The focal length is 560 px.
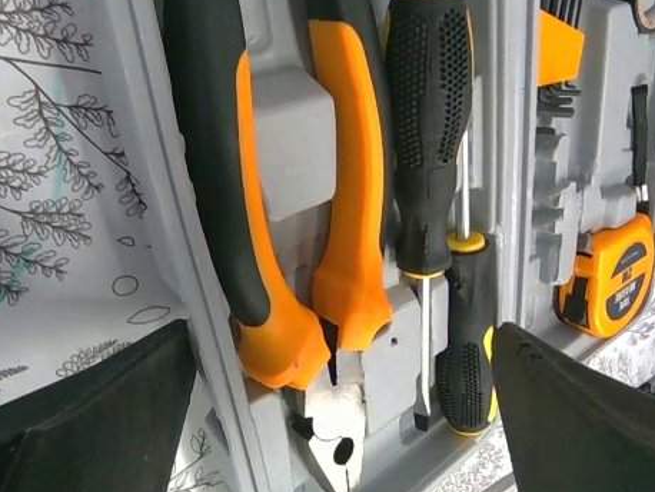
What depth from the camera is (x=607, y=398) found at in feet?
0.296

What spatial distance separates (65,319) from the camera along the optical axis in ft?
0.455

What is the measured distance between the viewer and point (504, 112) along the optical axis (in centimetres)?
17.4

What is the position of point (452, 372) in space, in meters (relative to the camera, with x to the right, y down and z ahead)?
(0.046, 0.047, 0.201)

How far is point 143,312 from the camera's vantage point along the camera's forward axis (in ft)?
0.492

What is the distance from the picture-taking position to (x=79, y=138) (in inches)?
5.08

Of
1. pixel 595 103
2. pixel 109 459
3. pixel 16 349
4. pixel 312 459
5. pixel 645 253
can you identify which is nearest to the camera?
pixel 109 459

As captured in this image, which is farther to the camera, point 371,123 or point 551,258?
point 551,258

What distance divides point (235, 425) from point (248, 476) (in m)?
0.018

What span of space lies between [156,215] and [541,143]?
162 mm

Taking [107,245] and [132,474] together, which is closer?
[132,474]

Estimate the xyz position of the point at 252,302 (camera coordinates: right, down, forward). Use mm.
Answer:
(-17, 13, 129)

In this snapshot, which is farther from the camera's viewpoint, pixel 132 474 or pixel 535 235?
pixel 535 235

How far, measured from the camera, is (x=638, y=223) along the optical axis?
0.260 m

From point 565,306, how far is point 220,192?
20.8 centimetres

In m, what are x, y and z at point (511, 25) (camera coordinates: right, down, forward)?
(0.055, -0.066, 0.164)

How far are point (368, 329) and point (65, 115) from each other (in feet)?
0.309

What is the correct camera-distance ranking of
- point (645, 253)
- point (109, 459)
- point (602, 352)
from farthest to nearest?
point (602, 352) > point (645, 253) > point (109, 459)

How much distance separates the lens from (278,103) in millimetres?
129

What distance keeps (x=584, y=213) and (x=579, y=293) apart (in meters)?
0.040

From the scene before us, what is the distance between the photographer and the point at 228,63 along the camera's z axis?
113 millimetres

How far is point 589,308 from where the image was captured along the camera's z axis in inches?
10.09
